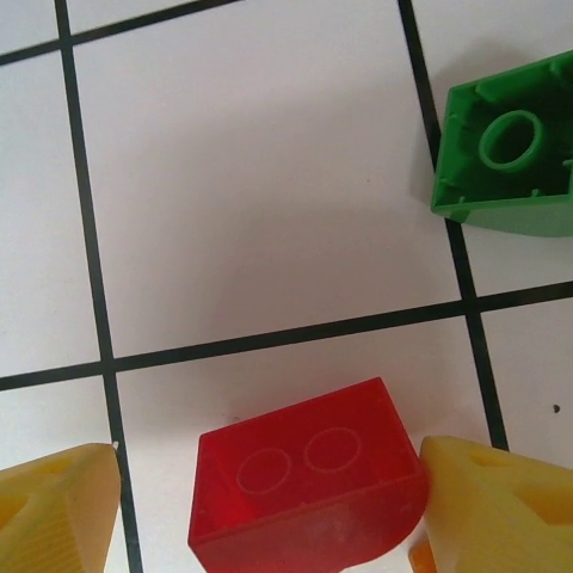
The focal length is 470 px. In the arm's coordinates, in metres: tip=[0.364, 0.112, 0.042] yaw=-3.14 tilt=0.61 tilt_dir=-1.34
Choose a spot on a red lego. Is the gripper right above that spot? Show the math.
Red lego: pixel (303, 478)
Where the gripper would land: (266, 464)
Gap right in the image ≈ 0.008 m
Gap up in the image ≈ -0.002 m
Image right, in the arm's axes = (cos(yaw), sin(yaw)) = (cos(-3.14), sin(-3.14)) = (-1.000, -0.002)
Image up, in the arm's axes = (-sin(yaw), cos(yaw)) = (0.002, -1.000)
Move = gap right × image right + gap up × image up = 0.008 × (-1.000, -0.002) + (-0.002) × (0.002, -1.000) = (-0.008, 0.002) m
New position = tip + move = (0.364, 0.112) + (-0.008, 0.002) = (0.356, 0.114) m
Length of the move = √((-0.008)² + 0.002²) = 0.008 m
Lined up (within 0.02 m)? 0.008 < 0.02, so yes
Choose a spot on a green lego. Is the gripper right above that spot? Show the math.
Green lego: pixel (524, 149)
Where the gripper would land: (266, 464)
Gap right in the image ≈ 0.059 m
Gap up in the image ≈ 0.068 m
Image right, in the arm's axes = (cos(yaw), sin(yaw)) = (cos(-3.14), sin(-3.14)) = (-1.000, -0.002)
Image up, in the arm's axes = (-sin(yaw), cos(yaw)) = (0.002, -1.000)
Move = gap right × image right + gap up × image up = 0.059 × (-1.000, -0.002) + 0.068 × (0.002, -1.000) = (-0.059, -0.068) m
New position = tip + move = (0.364, 0.112) + (-0.059, -0.068) = (0.305, 0.044) m
Length of the move = √((-0.059)² + (-0.068)²) = 0.090 m
Lined up (within 0.02 m)? 0.090 ≥ 0.02, so no
